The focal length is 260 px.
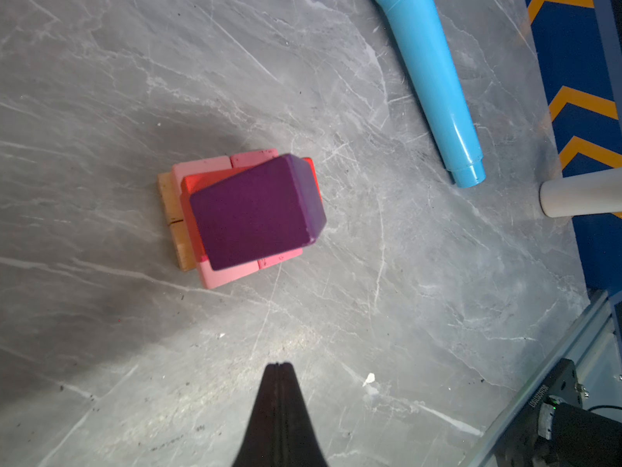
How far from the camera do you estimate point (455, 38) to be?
327 mm

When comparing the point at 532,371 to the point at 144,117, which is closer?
the point at 144,117

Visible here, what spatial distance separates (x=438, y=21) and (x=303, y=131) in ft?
0.513

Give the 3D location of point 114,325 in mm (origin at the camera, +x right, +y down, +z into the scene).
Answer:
(-102, 44, 125)

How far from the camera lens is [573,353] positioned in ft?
1.414

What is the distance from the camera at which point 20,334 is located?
0.342 feet

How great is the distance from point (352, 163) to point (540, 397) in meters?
0.363

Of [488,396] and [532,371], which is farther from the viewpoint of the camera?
[532,371]

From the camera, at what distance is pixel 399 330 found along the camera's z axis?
0.239 meters

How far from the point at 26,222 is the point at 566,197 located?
55.4 cm

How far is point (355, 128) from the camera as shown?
8.95 inches

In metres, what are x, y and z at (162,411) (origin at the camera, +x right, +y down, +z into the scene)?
(-0.081, 0.090, 0.135)

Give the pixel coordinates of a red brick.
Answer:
[194, 181]

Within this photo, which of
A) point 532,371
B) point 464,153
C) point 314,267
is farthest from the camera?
point 532,371

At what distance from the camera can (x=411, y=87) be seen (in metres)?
0.273

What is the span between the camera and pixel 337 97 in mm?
219

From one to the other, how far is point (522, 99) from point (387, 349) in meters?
0.401

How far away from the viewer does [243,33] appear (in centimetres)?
17.6
